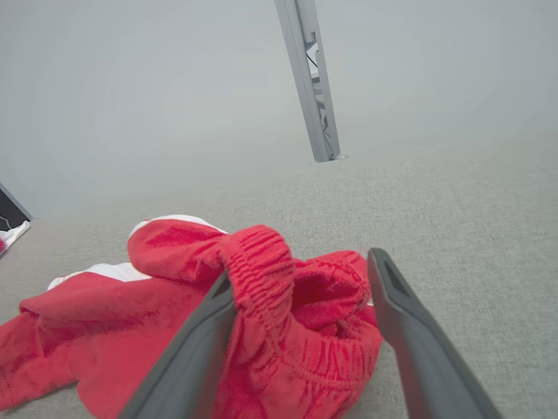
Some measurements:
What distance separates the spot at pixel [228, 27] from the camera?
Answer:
Depth: 60.4 cm.
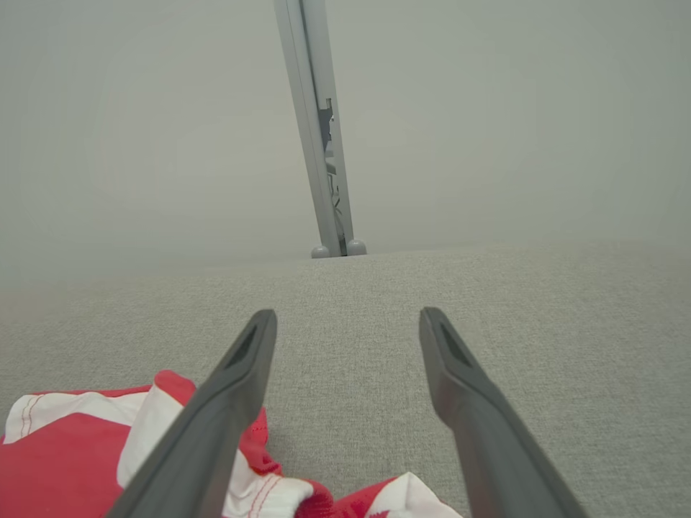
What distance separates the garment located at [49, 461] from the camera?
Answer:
Depth: 16.3 cm.
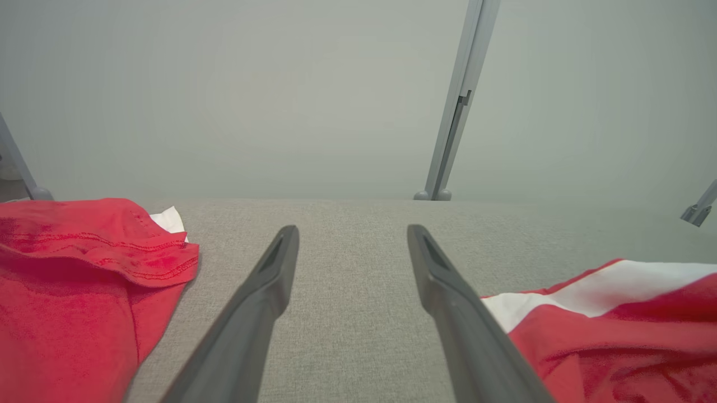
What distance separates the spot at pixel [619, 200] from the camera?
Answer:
Depth: 85.5 cm.
